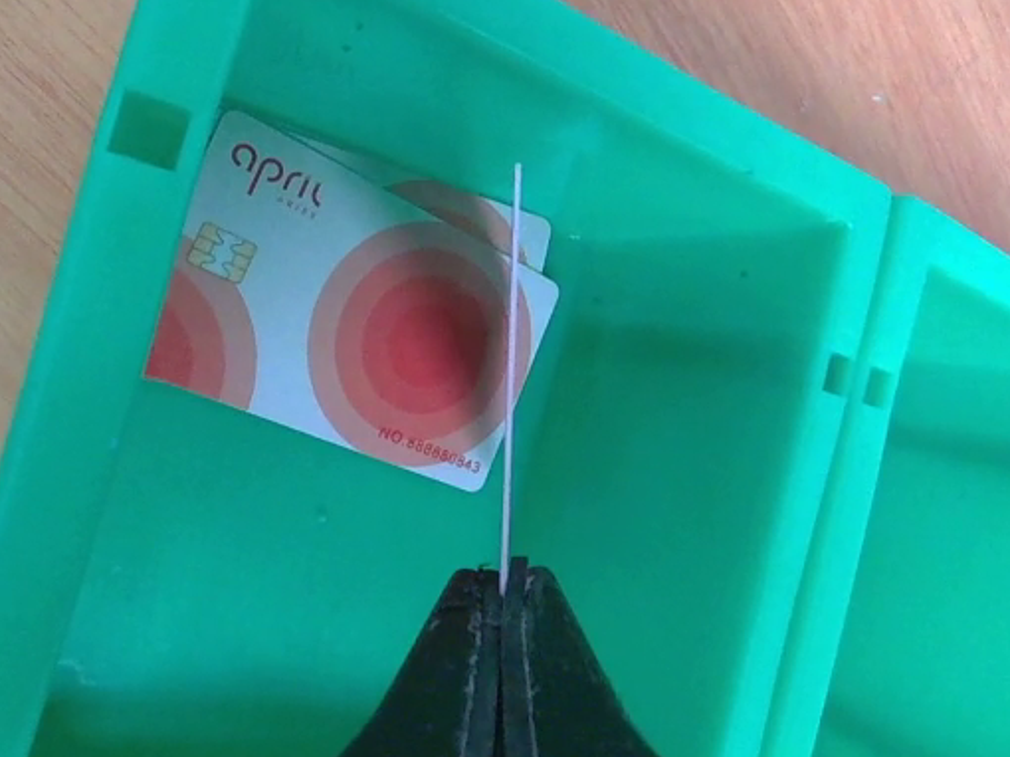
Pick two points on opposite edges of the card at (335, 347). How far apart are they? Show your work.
Physical size ≈ 5.3 cm
Opposite edges: (305, 431), (390, 194)
Size in the image = √((390 - 305)² + (431 - 194)²) = 252 px
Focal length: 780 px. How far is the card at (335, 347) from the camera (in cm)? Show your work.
Distance = focal length × physical size / size in the image = 780 × 5.3 / 252 = 16.4 cm
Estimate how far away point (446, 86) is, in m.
0.117
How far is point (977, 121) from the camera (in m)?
0.278
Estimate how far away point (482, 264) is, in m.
0.178
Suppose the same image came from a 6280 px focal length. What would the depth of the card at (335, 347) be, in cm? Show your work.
Distance = focal length × physical size / size in the image = 6280 × 5.3 / 252 = 132.1 cm
